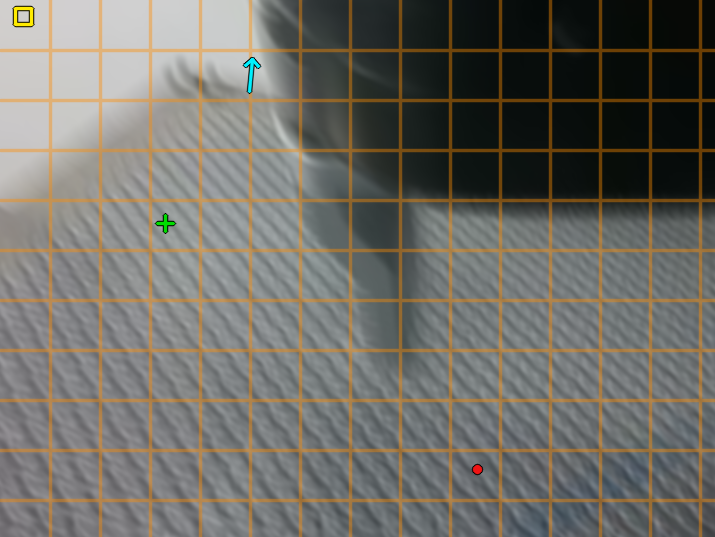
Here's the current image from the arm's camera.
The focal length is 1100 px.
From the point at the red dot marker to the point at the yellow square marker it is 131.2 cm.
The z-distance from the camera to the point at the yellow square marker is 173.7 cm.
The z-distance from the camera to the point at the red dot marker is 65.3 cm.
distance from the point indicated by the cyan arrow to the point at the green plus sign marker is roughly 80.7 cm
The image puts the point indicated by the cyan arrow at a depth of 164.2 cm.
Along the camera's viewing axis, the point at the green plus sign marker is 88.0 cm out.
